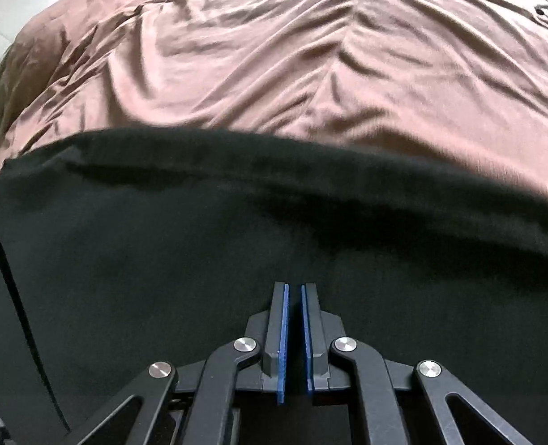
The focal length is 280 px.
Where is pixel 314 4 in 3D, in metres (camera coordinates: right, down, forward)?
(0.036, -0.218, 0.225)

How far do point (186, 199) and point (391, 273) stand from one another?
0.11 m

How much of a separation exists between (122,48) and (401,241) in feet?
1.40

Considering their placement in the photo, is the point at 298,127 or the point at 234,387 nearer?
the point at 234,387

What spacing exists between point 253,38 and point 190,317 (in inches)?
9.37

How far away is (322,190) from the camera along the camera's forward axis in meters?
0.13

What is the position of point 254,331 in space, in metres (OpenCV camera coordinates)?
(-0.007, 0.035, 0.089)

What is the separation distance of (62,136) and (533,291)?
0.43 meters

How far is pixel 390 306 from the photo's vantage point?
0.10 meters

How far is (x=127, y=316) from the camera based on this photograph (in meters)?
0.13

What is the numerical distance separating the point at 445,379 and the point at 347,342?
31 mm

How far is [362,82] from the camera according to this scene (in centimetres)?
17.2

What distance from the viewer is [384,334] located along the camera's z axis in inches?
3.95

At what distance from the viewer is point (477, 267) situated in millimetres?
103

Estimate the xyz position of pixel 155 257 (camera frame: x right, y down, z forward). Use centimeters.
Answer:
(-6.0, 1.8, 13.7)

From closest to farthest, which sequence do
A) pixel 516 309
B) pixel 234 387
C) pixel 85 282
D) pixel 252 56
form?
pixel 234 387 < pixel 516 309 < pixel 85 282 < pixel 252 56

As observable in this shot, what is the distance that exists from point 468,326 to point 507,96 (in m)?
0.17

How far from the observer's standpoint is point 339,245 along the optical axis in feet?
0.40

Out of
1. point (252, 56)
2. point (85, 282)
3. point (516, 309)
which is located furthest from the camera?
point (252, 56)

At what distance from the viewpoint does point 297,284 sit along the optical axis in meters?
0.12

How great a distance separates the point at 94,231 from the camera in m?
0.15

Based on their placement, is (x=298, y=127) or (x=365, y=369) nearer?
(x=365, y=369)

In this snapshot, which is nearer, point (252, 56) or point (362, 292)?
point (362, 292)
